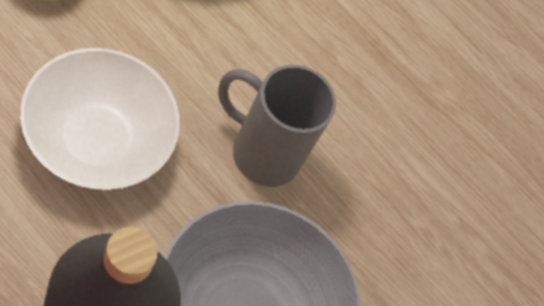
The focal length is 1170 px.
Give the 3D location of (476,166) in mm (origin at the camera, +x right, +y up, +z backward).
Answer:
(196, -13, -1155)

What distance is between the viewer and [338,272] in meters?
1.01

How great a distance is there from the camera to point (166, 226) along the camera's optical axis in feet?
3.42

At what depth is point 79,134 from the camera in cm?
105.7

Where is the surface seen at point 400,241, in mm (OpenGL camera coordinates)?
(117, -82, -1096)

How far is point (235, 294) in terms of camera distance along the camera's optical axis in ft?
3.36

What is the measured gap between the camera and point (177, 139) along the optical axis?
3.405 feet

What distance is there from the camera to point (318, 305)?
40.32 inches

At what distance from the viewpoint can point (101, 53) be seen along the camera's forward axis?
3.481 feet

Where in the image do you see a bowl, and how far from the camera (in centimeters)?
(100, 118), 107.0 centimeters

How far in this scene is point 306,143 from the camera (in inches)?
40.10
